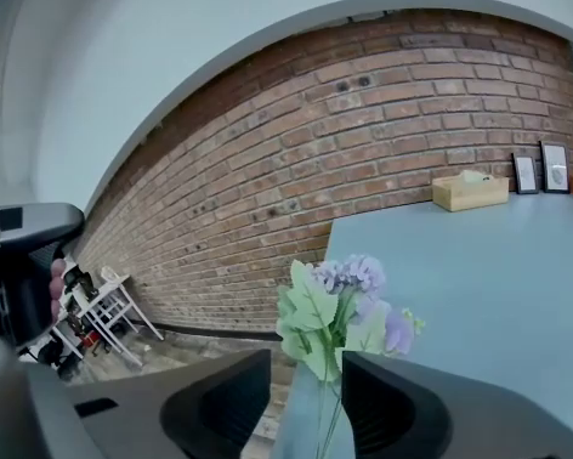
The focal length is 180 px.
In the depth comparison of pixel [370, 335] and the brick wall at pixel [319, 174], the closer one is pixel [370, 335].
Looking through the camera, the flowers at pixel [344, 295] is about 16.9 cm away.
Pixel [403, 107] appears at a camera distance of 49.5 cm.
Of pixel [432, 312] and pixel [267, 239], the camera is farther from pixel [267, 239].
